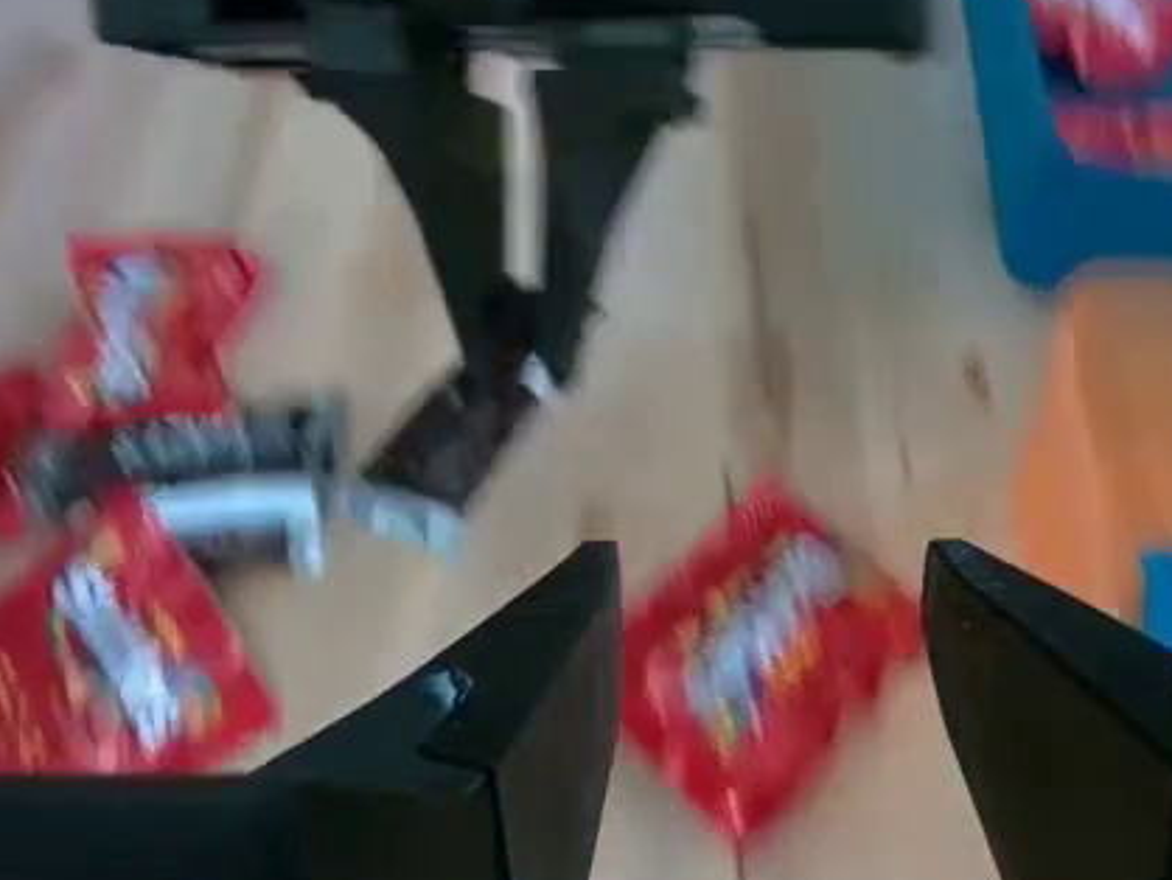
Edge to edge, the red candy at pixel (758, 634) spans 7.9 cm.
